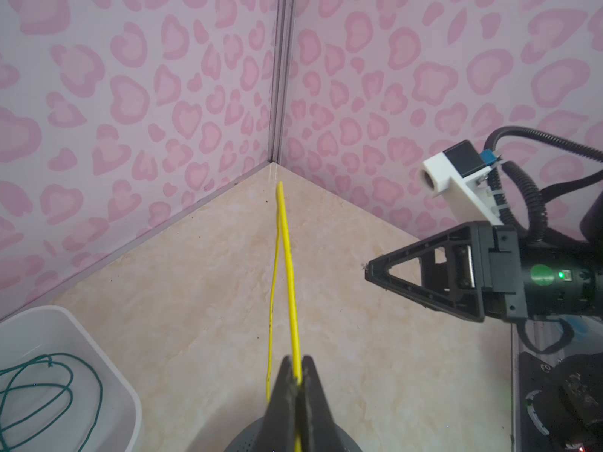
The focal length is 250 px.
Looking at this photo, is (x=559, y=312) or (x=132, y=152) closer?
(x=559, y=312)

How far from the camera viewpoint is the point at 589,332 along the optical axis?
54.5cm

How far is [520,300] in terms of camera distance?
17.9cm

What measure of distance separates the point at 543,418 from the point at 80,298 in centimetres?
75.5

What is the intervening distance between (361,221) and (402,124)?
9.64 inches

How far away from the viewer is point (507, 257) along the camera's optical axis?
0.609 ft

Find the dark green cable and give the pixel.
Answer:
(49, 358)

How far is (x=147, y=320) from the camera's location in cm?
41.6

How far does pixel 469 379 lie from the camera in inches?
17.34

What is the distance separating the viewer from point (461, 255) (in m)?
0.19

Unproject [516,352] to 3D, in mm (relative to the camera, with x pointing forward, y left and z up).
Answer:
(487, -405, -223)

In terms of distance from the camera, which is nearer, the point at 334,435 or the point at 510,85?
the point at 334,435

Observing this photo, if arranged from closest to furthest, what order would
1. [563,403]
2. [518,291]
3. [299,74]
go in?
[518,291] < [563,403] < [299,74]

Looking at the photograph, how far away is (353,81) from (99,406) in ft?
2.46

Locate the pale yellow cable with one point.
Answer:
(287, 254)

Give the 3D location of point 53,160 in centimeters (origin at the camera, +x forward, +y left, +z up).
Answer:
(37.2, 37.3, 9.3)

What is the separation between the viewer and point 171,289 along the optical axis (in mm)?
463

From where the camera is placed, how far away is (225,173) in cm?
70.6

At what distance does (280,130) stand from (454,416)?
74.8 centimetres
